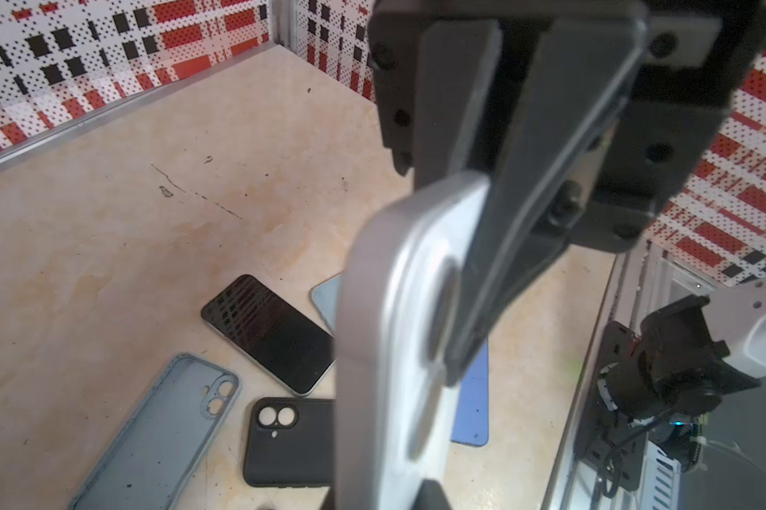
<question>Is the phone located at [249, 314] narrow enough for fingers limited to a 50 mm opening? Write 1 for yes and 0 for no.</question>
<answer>0</answer>
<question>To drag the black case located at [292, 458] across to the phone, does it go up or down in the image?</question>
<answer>up</answer>
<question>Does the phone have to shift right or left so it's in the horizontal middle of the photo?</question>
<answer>right</answer>
